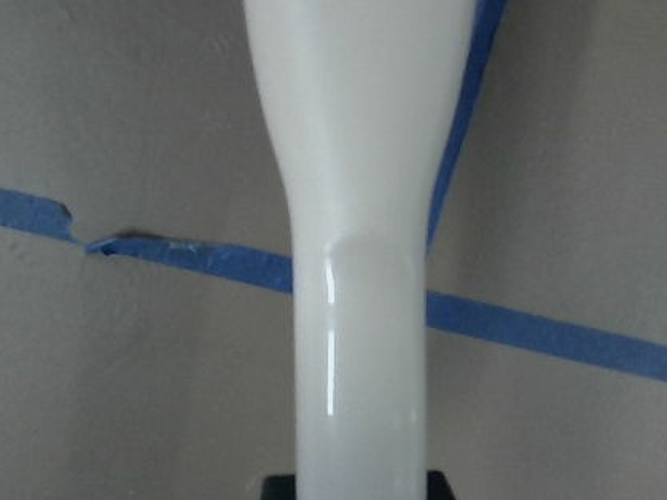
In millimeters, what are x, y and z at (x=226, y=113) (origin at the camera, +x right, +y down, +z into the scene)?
(-25, -32, 173)

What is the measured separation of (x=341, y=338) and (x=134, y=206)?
8.6 centimetres

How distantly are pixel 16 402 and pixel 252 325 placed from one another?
70mm

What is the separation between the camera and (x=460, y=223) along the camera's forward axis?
18.2 centimetres

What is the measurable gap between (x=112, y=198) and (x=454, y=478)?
119mm

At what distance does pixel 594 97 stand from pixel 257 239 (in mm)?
86

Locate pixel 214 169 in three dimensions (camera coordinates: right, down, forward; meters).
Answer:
(-0.029, -0.019, 0.177)

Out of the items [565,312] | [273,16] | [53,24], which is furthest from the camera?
[565,312]

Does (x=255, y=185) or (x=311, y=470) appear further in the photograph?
(x=255, y=185)

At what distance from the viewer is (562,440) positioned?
20.2 centimetres

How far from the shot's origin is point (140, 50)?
0.168 m

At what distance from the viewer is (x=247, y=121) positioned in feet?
0.569

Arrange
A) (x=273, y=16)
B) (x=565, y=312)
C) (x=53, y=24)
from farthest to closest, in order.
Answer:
(x=565, y=312)
(x=53, y=24)
(x=273, y=16)

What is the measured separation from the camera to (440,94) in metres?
0.111

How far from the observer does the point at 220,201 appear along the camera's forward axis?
0.590 ft

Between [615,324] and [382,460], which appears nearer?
[382,460]

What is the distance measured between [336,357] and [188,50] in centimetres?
8.8

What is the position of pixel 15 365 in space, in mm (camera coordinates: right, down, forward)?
(-86, 31, 195)

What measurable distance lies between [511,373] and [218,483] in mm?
86

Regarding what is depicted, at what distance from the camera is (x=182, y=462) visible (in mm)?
205

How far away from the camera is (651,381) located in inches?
7.73

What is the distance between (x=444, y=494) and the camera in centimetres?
14.7
